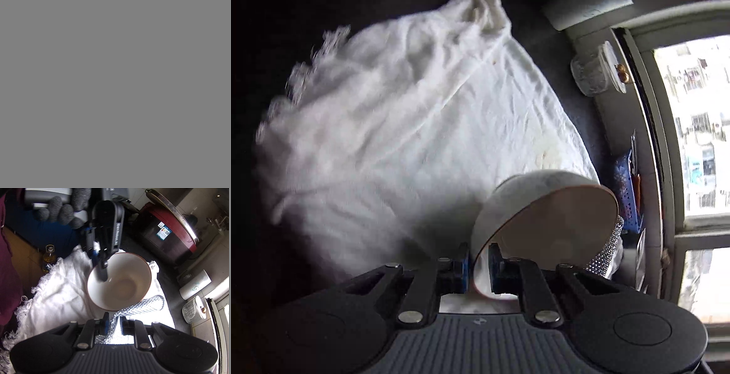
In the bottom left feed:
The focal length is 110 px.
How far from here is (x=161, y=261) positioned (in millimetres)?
546

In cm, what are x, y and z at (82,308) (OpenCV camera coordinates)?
(-5.5, 3.5, 18.0)

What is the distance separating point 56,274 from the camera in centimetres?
18.7

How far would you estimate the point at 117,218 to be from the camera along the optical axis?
0.124 metres

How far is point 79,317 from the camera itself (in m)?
0.168

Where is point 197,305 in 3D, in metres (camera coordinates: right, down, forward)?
(0.313, 0.063, 0.310)

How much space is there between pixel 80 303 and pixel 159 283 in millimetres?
293

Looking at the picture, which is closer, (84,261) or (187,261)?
(84,261)

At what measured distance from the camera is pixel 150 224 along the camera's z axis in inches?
16.32

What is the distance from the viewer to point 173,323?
289 mm

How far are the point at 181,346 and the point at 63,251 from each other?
3.692 feet

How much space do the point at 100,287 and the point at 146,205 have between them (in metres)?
0.480

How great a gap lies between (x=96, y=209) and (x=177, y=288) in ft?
1.677

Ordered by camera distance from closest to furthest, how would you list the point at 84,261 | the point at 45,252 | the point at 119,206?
the point at 119,206
the point at 84,261
the point at 45,252

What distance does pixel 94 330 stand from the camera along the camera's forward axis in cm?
7.7

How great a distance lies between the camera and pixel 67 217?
0.365 feet

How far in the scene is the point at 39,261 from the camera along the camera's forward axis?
0.994 m

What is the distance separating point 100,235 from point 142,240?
41.0cm

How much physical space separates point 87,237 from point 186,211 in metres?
0.873

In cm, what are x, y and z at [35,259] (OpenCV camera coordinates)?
(-93.0, -35.1, 97.5)

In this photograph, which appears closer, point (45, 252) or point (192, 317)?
point (192, 317)

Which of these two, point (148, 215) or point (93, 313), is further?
point (148, 215)

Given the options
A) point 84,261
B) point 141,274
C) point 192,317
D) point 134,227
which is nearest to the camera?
point 141,274
